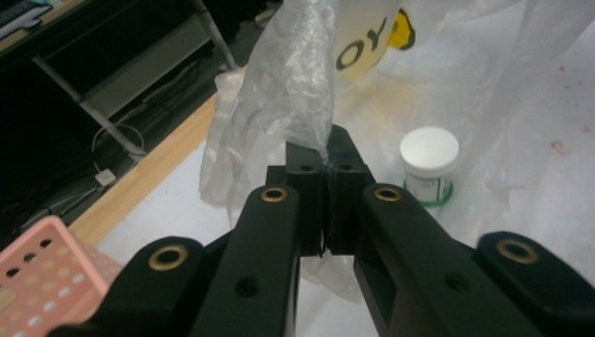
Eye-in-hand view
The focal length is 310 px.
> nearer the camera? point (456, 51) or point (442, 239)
Checking point (456, 51) against point (442, 239), the one with less depth is point (442, 239).
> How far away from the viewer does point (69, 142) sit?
From the lens, point (69, 142) is about 56.9 inches away.
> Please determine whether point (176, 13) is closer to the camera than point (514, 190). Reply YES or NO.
NO.
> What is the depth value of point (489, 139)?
From where the picture was taken, point (489, 139) is about 10.7 inches away.
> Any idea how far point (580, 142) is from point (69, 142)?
The Euclidean distance from point (580, 142) to point (69, 142) measures 70.5 inches.
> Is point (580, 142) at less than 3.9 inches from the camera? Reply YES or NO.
NO.
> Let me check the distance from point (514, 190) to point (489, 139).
The straight-line distance between point (514, 190) and point (489, 139) is 2.2 inches.
